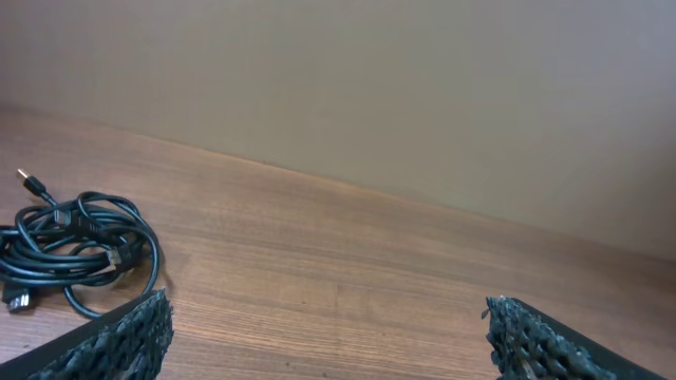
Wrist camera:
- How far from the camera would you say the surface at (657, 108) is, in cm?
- About 61.2 centimeters
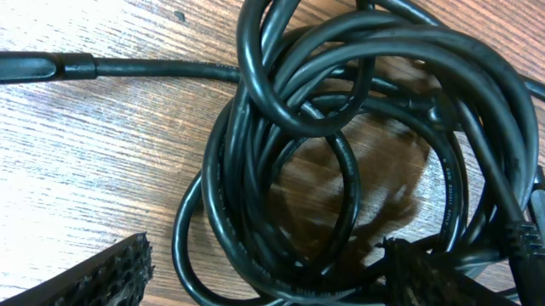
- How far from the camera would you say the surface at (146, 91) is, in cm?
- About 9.8 centimeters
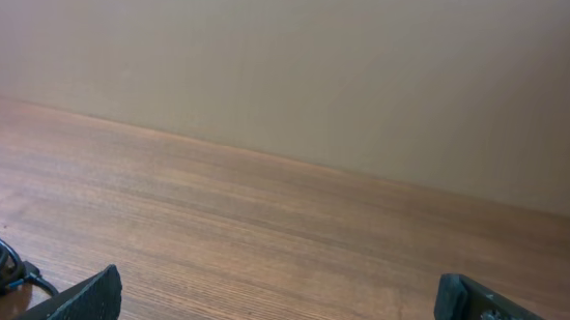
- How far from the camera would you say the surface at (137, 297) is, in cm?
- About 30.7 centimeters
